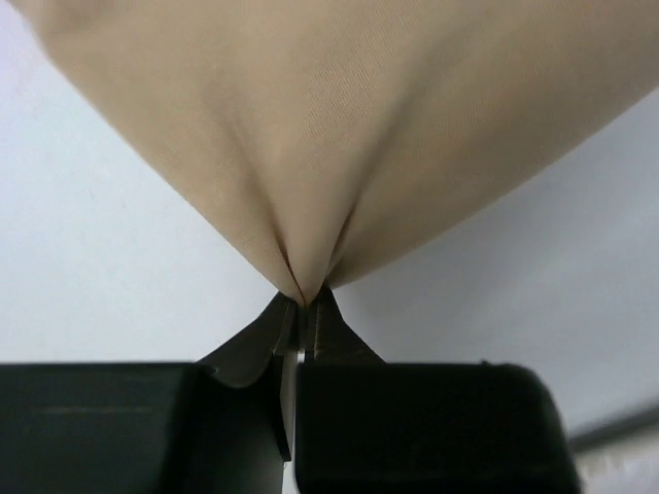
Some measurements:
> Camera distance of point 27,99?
approx. 173 mm
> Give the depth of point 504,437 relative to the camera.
approx. 30 mm
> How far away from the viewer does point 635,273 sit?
approx. 162 mm
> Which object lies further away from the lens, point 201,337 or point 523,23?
point 201,337
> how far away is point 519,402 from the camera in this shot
approx. 32 mm
